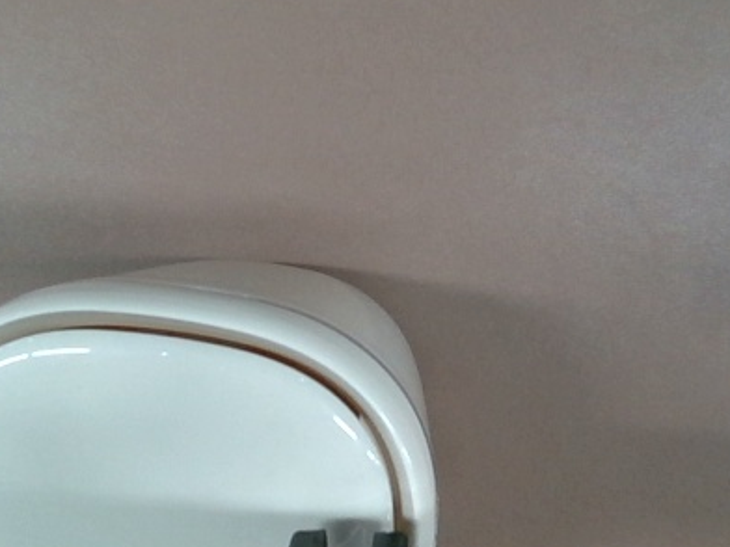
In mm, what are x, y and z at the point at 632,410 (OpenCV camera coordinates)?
(111, 57, 289)

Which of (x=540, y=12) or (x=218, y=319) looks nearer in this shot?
(x=218, y=319)

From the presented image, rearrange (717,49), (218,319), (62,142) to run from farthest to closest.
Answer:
(62,142), (717,49), (218,319)

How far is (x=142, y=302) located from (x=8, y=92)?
0.18m

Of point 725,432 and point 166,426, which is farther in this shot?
point 725,432

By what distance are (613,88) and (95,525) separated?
0.768 ft

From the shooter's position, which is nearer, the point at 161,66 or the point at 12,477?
the point at 12,477

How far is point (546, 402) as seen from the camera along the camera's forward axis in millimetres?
292

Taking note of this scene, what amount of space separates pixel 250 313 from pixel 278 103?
0.15 m

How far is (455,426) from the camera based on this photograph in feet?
0.97

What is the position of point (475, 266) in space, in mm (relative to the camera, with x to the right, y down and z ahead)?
(45, -2, 289)

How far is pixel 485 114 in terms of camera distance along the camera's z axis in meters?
0.28

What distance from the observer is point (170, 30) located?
29.0 centimetres

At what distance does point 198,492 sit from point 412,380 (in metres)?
0.11

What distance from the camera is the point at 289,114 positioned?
0.29 m

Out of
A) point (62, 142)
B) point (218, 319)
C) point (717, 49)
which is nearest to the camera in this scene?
point (218, 319)

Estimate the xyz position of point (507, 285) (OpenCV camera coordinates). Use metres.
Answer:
(0.058, 0.005, 0.289)

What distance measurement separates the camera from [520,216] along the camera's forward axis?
11.24 inches

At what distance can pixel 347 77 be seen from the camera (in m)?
0.29

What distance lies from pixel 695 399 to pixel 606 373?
3.9 cm

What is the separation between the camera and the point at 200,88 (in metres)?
0.29

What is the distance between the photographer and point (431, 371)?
29.5cm

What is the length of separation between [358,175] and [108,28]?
114mm
